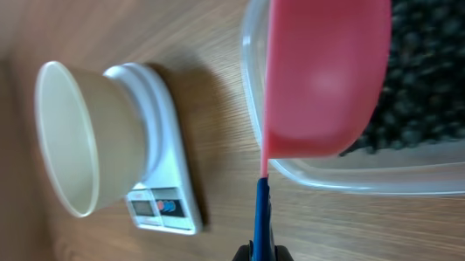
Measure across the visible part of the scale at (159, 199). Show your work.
True span ≈ 21.6 cm
Edges: (129, 62), (168, 232)
Span in the image = √((168 − 129)² + (232 − 62)²) = 174 px
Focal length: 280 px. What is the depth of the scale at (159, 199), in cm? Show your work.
Depth = focal length × true span ÷ span in the image = 280 × 21.6 ÷ 174 = 34.8 cm
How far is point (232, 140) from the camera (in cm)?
28.6
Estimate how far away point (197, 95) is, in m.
0.306
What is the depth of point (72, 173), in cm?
36.6
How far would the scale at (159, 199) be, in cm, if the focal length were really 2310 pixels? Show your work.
Depth = focal length × true span ÷ span in the image = 2310 × 21.6 ÷ 174 = 286.8 cm
